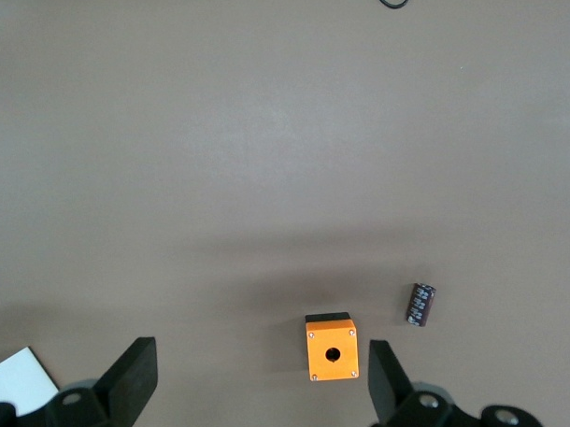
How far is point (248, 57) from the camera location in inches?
21.32

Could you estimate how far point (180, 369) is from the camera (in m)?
0.592

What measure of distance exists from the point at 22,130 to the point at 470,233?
71.3 centimetres

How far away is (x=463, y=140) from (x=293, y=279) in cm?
34.0

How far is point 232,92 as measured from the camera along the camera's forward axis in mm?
547

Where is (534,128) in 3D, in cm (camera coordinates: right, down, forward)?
(38.4, -13.1, 54.8)

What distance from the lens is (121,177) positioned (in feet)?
1.841

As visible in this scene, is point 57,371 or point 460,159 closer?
point 460,159

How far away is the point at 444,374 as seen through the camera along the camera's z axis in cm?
58.9

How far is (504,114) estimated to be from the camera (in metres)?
0.546

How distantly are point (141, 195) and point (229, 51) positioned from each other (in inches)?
10.10

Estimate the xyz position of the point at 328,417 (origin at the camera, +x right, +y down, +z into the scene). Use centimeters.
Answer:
(7.3, 34.2, 59.9)

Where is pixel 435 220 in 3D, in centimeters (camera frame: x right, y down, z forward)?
(23.8, 1.2, 56.4)

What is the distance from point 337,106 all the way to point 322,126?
0.121 feet

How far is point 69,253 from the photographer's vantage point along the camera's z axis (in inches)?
22.61

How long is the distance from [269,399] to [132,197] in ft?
1.303

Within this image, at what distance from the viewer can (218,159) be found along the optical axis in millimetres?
557

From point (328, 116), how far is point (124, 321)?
46.0cm

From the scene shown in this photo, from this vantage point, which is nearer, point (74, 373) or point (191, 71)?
point (191, 71)

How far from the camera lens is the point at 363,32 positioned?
53.6 centimetres

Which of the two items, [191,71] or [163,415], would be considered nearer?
[191,71]
